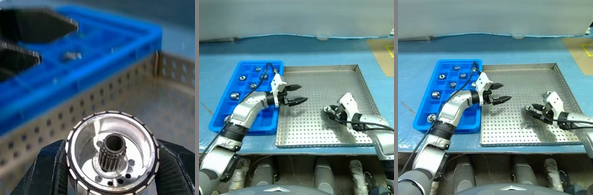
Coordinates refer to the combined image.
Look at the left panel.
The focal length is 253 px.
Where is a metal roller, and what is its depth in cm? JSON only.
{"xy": [112, 160], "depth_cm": 8.2}
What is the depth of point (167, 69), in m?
0.324
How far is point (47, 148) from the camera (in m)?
0.089
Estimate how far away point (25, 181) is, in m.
0.072
